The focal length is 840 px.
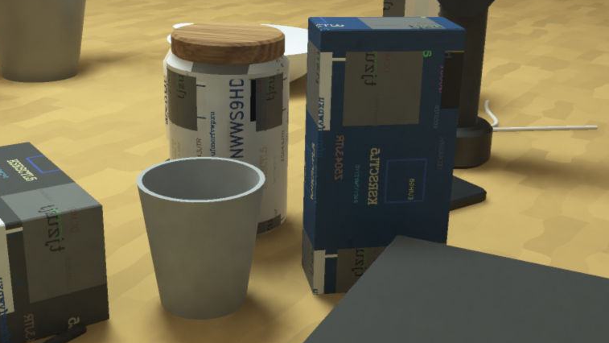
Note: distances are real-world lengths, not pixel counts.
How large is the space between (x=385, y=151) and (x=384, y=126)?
0.053 ft

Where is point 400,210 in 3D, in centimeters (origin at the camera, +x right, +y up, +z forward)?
(5.8, -2.4, 51.0)

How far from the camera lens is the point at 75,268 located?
46.5 cm

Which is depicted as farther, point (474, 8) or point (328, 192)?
point (474, 8)

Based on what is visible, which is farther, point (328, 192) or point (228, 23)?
point (228, 23)

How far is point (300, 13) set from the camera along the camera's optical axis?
1.49 meters

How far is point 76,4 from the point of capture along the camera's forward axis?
0.97 meters

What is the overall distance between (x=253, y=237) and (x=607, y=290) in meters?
0.20

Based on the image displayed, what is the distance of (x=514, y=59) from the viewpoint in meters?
1.18

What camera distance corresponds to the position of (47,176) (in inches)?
19.66

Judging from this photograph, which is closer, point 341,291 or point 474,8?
point 341,291

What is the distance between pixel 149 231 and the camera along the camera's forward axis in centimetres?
47.9

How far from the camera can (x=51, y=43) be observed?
0.97 metres

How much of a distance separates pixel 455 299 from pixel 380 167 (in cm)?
11.9

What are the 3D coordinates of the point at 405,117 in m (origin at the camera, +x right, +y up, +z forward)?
(0.059, 0.032, 0.489)

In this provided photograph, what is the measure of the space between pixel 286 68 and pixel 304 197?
0.10 meters

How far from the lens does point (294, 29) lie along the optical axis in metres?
1.08
